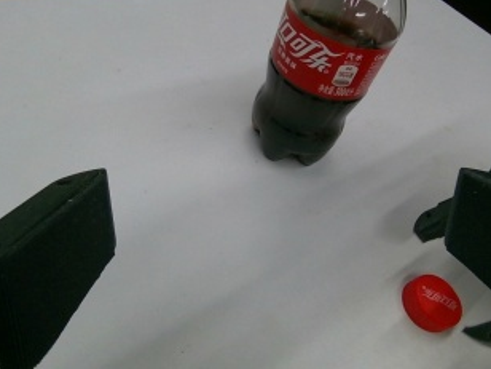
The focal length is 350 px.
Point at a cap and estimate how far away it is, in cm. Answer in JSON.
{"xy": [431, 302], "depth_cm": 19.0}
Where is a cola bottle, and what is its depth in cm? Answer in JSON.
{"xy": [326, 64], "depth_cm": 17.4}
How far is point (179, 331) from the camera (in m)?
0.162
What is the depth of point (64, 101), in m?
0.226
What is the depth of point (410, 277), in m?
0.211
